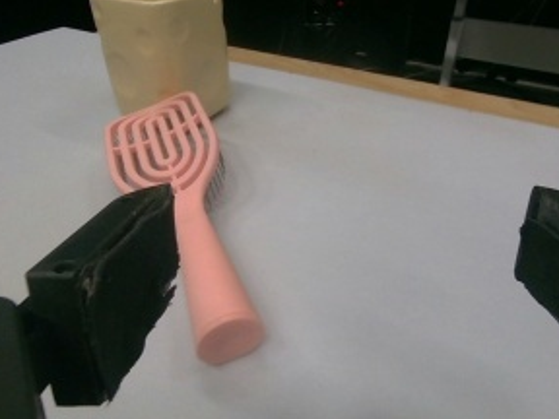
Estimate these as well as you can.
Prompt: Hit the pink hairbrush sideways toward the nearest side edge of the frame. Which way is that, right or left?
A) right B) left
Response: B

Prompt: If the picture were mirrored top-to-bottom, would the cup then sit nearer the top edge than the pink hairbrush?
A) no B) yes
Response: A

